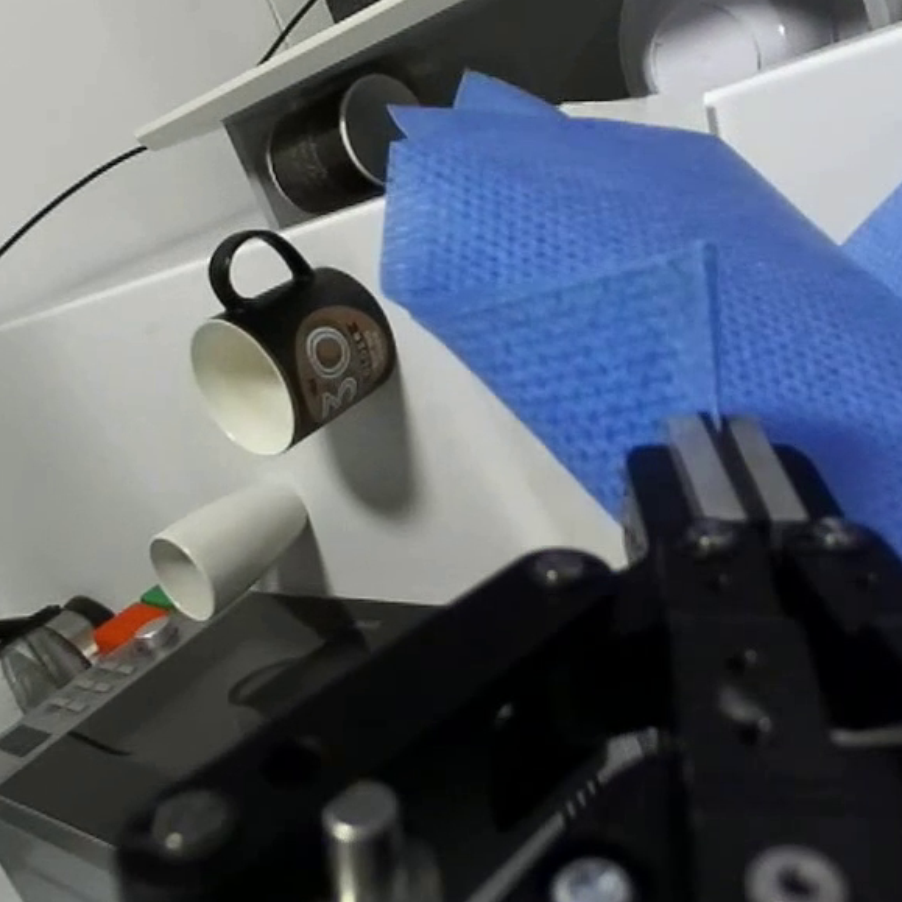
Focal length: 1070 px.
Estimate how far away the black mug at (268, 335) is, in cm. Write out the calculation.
Real size ≈ 11.4 cm
Endpoints: (198, 385), (353, 277)
Size in pixels = √((353 - 198)² + (385 - 277)²) = 189 px
Distance = focal length · real size / size in pixels = 1070 · 11.4 / 189 = 64.5 cm
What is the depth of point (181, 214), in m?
1.540
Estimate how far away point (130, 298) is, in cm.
83.2
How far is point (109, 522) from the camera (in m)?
1.024
